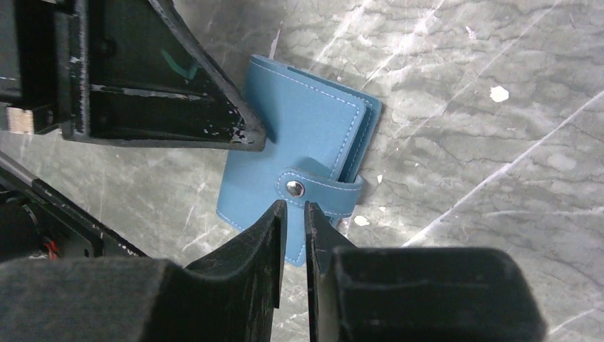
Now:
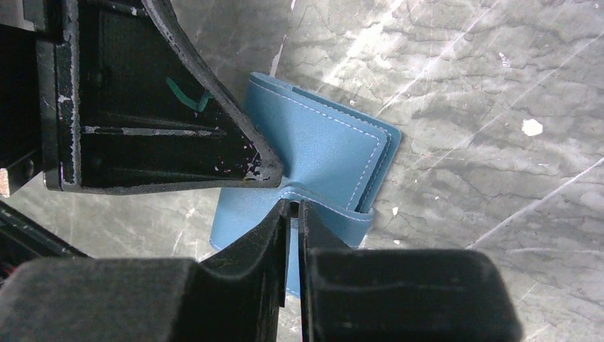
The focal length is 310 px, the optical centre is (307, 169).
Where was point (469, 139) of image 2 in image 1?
[443, 107]
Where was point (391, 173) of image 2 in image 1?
[375, 142]
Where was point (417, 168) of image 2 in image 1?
[397, 137]
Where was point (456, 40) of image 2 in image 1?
[427, 18]
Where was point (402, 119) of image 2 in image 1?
[383, 91]
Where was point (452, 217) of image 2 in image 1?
[431, 183]
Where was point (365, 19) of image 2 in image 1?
[348, 3]
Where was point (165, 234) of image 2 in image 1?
[179, 208]
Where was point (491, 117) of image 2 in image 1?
[462, 86]
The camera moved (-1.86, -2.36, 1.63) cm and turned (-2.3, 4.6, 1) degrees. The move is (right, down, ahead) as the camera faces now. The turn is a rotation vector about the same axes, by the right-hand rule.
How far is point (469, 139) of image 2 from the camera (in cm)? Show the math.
Same point in image 1: (443, 107)
Lens distortion: small
With the camera's turn undone = (443, 107) rotated by (2.3, -4.6, -1) degrees = (414, 94)
Shift in x = 414 - 469 = -55 px
Pixels from centre = 414 - 307 = 107 px
Depth = (focal length * move right - pixels from centre * move ahead) / shift = (310 * (-1.86) - 107 * 1.63) / (-55) = (-576.6 - 174.41) / (-55) = -751.01 / (-55) = 13.7 cm
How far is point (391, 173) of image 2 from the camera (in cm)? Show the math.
Same point in image 1: (375, 142)
Lens distortion: small
With the camera's turn undone = (375, 142) rotated by (2.3, -4.6, -1) degrees = (349, 129)
Shift in y = 129 - 173 = -44 px
Pixels from centre = 129 - 169 = -40 px
Depth = (focal length * move down - pixels from centre * move ahead) / shift = (310 * (-2.36) - (-40) * 1.63) / (-44) = (-731.6 - (-65.2)) / (-44) = -666.4 / (-44) = 15.1 cm
